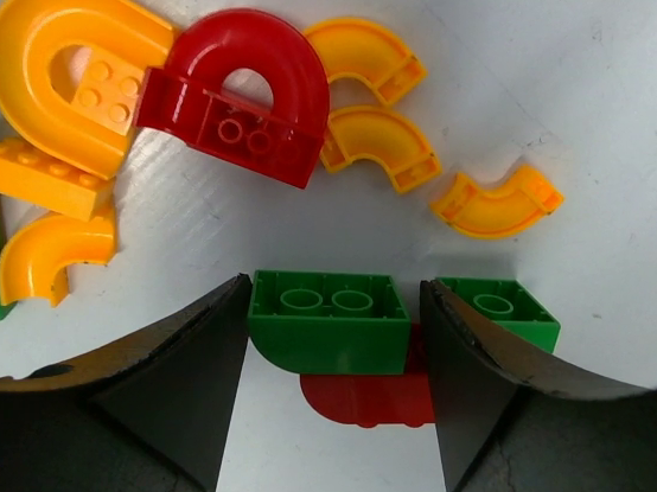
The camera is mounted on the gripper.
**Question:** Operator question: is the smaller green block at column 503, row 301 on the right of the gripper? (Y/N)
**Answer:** Y

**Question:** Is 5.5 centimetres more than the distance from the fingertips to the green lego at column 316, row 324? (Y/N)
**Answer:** Y

